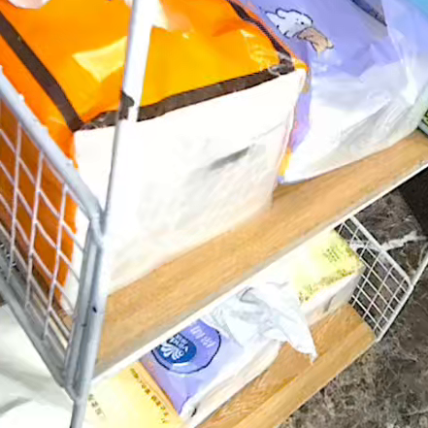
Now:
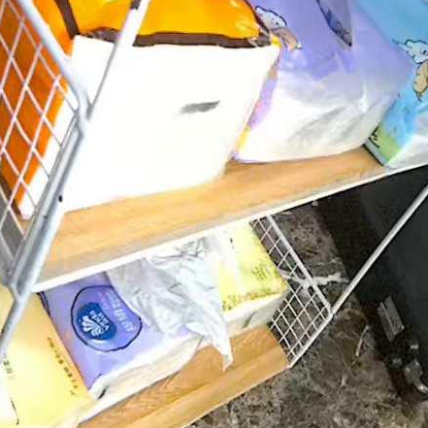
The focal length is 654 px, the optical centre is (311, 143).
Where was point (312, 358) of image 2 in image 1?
[400, 326]
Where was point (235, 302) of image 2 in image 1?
[311, 291]
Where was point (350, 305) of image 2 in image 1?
out of view
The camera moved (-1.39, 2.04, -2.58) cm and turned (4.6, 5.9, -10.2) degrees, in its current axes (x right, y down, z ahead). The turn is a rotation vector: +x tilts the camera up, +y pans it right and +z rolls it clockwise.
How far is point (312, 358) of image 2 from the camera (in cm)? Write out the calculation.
In image 1: (400, 326)
Lens distortion: small, but non-square pixels can throw off triangulation
Depth by eye: about 58.8 cm
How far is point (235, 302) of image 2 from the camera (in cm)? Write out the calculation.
In image 1: (311, 291)
Lens distortion: small, but non-square pixels can throw off triangulation
Depth by eye: about 50.5 cm
